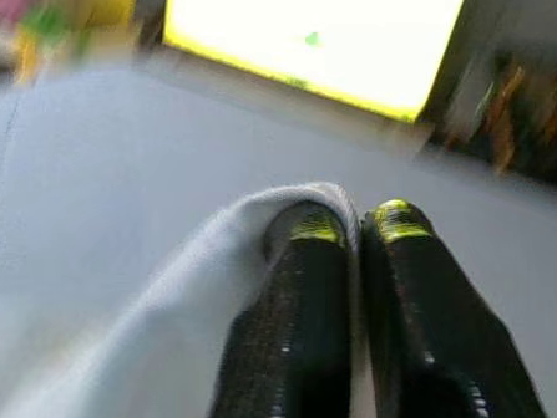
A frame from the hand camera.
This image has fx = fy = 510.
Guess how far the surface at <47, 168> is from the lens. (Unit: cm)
41.7 cm
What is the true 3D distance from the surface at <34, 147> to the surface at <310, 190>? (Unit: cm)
41.8 cm
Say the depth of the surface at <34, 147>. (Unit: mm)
446 mm
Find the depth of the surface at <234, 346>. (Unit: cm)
6.5 cm
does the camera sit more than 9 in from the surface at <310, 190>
no
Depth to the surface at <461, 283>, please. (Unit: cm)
6.7 cm
